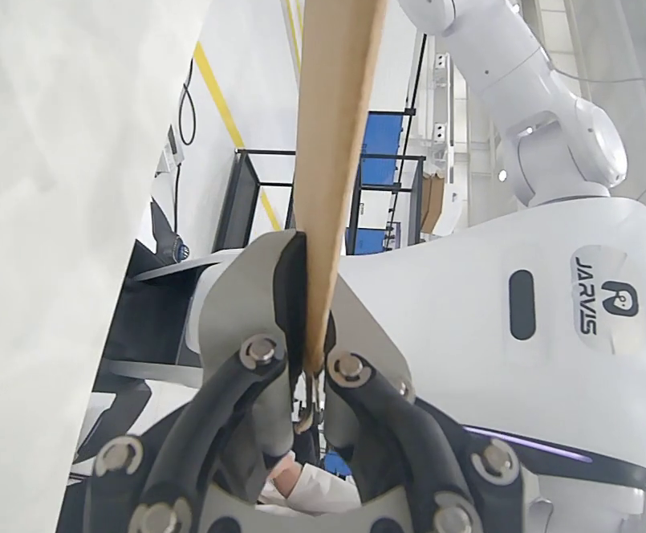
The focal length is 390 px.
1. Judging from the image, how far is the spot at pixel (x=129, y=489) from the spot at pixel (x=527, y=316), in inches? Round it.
15 inches
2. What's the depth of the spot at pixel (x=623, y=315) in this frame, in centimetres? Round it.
33 centimetres
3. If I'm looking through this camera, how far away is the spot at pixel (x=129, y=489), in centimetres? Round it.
7 centimetres
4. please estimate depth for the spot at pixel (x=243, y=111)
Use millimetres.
2266 millimetres
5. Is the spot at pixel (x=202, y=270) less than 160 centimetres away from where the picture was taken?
yes
